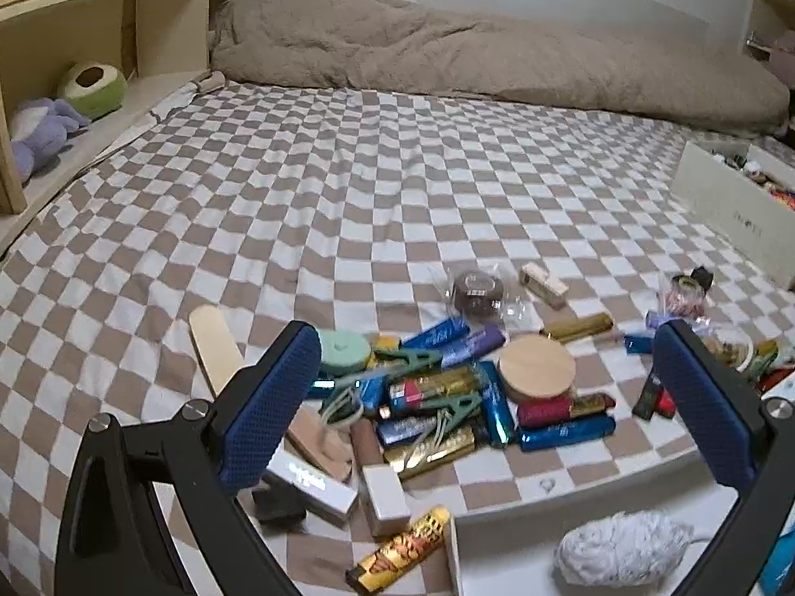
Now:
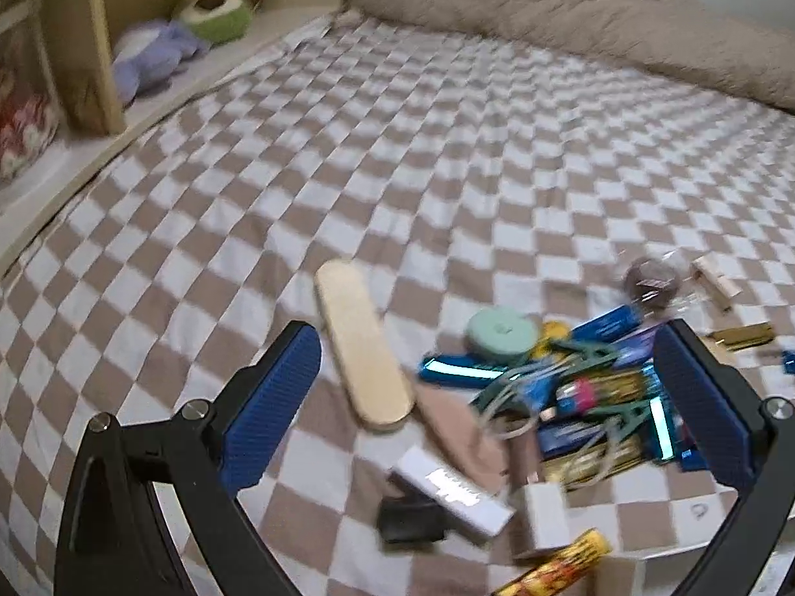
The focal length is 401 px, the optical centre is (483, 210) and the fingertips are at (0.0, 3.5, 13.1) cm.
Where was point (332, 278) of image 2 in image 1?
[202, 321]
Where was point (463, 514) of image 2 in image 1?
[316, 498]
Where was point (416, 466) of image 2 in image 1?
[277, 462]
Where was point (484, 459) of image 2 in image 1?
[329, 452]
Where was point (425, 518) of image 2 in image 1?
[288, 503]
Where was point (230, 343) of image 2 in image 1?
[129, 382]
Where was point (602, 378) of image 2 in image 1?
[429, 378]
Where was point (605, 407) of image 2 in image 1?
[434, 401]
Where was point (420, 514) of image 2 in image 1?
[284, 500]
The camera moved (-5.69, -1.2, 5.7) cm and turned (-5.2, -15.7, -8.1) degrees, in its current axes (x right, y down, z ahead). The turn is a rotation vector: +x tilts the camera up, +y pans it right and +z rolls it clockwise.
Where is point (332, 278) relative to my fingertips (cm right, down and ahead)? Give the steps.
Same point in image 1: (202, 321)
Lens distortion: too large to triangulate
Depth by eye ≈ 27.4 cm
Right of the camera ≈ -11.0 cm
Down from the camera ≈ 4.9 cm
Offset = (right, down, depth) - fingertips = (-11.0, 4.9, 27.4) - (0.0, 3.5, 13.1) = (-11.0, 1.4, 14.3) cm
Is that point where the fingertips would close? no
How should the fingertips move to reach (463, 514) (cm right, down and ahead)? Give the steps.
Same point in image 1: (316, 498)
Lens distortion: significant, but it mostly cancels in the depth
Without the rotation = (316, 498) rotated by (5.2, 15.7, 8.1) degrees = (409, 411)
Parallax in y = 411 - 514 = -103 px
Pixels from centre = 411 - 210 = 201 px
Depth = (focal length · move down - pixels from centre · move ahead) / parallax = (401 · (-1.2) - 201 · 5.7) / (-103) = (-481.2 - 1145.7) / (-103) = -1626.9 / (-103) = 15.8 cm
Right of the camera ≈ -1.0 cm
Down from the camera ≈ 15.2 cm
Offset = (right, down, depth) - fingertips = (-1.0, 15.2, 15.8) - (0.0, 3.5, 13.1) = (-1.0, 11.7, 2.7) cm
Is that point where the fingertips would close? no
